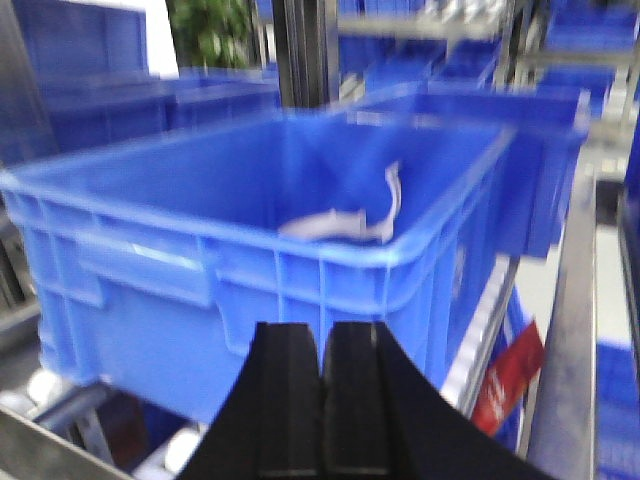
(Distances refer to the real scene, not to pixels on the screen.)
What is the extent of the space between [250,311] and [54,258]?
16.9 centimetres

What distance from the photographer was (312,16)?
0.84 m

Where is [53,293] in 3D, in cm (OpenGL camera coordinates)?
(-20.6, -5.4, -38.8)

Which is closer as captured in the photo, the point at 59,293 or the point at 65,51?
the point at 59,293

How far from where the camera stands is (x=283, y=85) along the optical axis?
2.911 feet

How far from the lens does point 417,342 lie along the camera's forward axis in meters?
0.33

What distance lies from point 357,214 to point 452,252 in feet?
1.13

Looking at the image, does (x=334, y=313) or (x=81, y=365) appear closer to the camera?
(x=334, y=313)

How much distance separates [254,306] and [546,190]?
17.68 inches

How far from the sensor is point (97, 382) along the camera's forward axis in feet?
1.38

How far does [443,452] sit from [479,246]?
1.495 feet

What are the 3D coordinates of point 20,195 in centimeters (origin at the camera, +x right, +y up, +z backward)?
(-21.3, 2.1, -35.7)

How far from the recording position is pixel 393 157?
660mm

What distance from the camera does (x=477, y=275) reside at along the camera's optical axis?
1.762 feet

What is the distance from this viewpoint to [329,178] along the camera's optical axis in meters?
0.71

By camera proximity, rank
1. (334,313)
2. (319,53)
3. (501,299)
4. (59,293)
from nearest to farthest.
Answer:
(334,313), (59,293), (501,299), (319,53)

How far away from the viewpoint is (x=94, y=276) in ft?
1.19

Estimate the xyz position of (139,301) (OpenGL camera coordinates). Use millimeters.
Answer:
(-127, -55, -354)

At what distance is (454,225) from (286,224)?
0.41 metres

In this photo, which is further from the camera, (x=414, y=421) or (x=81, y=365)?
(x=81, y=365)

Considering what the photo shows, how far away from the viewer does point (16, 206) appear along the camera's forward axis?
36.4 centimetres

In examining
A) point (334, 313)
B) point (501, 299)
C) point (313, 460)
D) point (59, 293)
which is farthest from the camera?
point (501, 299)

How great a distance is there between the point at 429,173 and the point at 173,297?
41.8 centimetres
